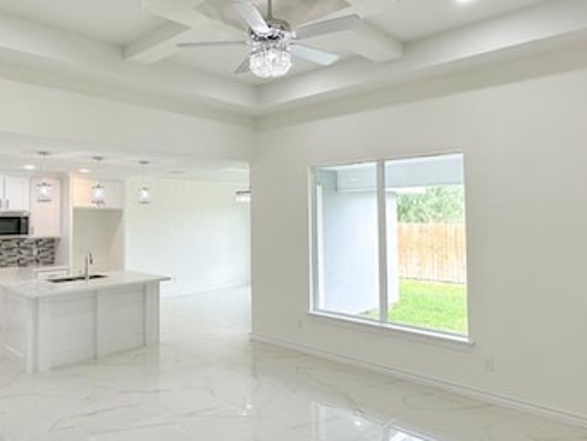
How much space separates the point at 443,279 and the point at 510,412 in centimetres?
122

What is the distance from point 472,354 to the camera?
449cm

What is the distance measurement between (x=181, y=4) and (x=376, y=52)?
6.52ft

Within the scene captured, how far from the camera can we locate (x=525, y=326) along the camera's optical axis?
13.9 feet

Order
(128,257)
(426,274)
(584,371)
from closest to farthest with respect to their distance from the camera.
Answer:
(584,371) → (426,274) → (128,257)

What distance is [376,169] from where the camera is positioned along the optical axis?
518cm

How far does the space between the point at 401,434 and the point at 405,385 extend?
1.11 m

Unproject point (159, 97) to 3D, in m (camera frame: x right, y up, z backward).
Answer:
(-1.46, 1.34, -4.88)

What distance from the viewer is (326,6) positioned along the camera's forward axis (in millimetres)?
3252

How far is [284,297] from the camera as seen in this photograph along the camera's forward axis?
5.90m

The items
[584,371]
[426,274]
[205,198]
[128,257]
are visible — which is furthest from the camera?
[205,198]

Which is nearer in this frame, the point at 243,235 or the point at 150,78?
the point at 150,78

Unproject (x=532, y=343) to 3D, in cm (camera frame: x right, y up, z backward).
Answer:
(191, -99, -419)

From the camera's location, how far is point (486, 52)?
4.03 meters

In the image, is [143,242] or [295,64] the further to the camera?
[143,242]

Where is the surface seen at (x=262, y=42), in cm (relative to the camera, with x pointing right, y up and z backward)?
(-20, 108, -279)

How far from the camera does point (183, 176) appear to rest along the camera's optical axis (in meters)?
9.25

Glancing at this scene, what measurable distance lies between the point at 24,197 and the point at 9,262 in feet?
3.71

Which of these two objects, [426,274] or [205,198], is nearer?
[426,274]

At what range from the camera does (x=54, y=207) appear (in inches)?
299

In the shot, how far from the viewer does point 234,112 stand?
226 inches

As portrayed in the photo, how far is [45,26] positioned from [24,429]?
3188 millimetres

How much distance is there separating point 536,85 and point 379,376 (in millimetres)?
3017
